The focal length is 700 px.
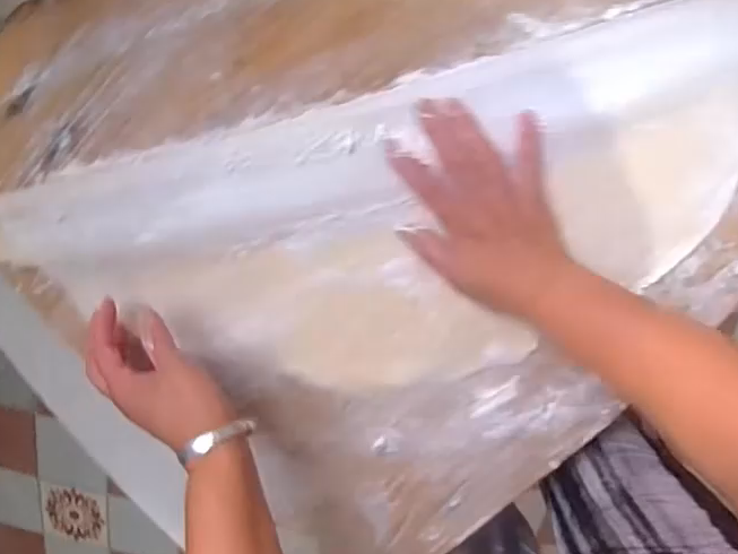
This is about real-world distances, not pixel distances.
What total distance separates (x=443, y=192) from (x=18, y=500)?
3.807ft

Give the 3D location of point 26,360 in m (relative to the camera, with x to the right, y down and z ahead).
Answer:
(-0.306, 0.076, 0.561)

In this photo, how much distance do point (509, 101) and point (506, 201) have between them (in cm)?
7.3

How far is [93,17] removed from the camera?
1.485ft

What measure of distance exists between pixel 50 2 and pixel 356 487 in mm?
468

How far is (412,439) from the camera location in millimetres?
587

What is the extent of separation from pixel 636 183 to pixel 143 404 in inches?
16.17

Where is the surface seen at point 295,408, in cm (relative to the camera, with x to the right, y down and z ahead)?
(-6.3, 10.9, 57.2)

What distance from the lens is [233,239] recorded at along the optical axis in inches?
19.99

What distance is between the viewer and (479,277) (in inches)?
20.25

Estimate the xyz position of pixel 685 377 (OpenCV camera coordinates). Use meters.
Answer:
(0.190, 0.064, 0.389)

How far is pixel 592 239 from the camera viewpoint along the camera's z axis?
0.540m

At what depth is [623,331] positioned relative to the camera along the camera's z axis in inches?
17.10

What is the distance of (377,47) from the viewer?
1.568 ft

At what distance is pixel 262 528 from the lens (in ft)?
1.426

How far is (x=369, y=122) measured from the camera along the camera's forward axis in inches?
18.92
